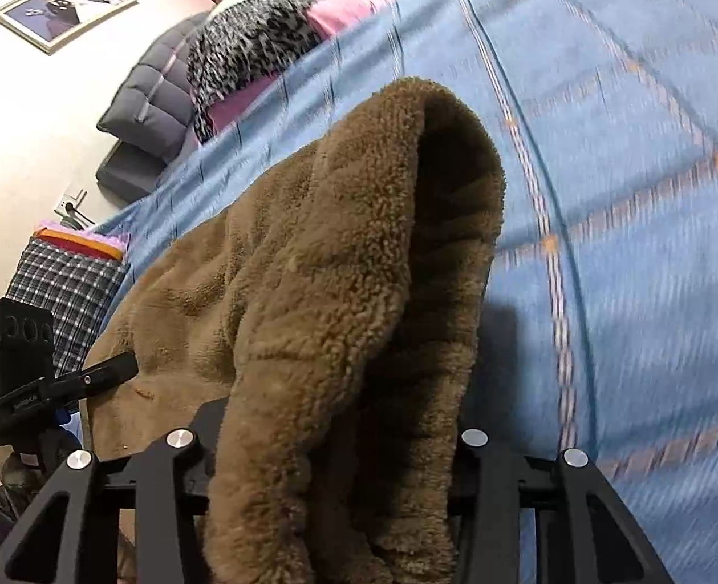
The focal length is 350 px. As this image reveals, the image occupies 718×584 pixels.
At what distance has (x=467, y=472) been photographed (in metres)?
0.07

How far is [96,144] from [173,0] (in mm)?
2028

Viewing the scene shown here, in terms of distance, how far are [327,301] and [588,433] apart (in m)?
0.14

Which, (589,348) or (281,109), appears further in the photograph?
(281,109)

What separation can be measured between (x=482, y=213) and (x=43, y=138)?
71.00 inches

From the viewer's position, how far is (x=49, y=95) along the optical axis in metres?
0.99

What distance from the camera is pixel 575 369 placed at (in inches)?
5.50

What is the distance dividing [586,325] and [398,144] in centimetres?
13.9

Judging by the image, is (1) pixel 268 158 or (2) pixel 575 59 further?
(1) pixel 268 158

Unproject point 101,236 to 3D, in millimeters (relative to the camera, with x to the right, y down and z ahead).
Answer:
(-863, -187, 940)

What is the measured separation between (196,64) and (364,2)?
0.81 meters

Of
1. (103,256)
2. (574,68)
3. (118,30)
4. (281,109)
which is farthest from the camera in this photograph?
(118,30)

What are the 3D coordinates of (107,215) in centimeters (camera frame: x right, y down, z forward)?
(-108.8, -33.3, 121.4)

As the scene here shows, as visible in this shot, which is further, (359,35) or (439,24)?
(359,35)

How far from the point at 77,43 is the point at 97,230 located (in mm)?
1434

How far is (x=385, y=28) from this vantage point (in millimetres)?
476

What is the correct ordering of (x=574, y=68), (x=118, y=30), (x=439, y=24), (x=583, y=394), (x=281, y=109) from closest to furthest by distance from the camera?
(x=583, y=394)
(x=574, y=68)
(x=439, y=24)
(x=281, y=109)
(x=118, y=30)

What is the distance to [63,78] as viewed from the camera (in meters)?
1.05

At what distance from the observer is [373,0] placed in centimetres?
145.5

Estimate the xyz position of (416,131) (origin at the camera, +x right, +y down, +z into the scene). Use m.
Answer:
(0.013, -0.034, 0.068)

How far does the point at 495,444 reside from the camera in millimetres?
74

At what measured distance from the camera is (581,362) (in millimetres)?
139

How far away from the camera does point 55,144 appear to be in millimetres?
1021
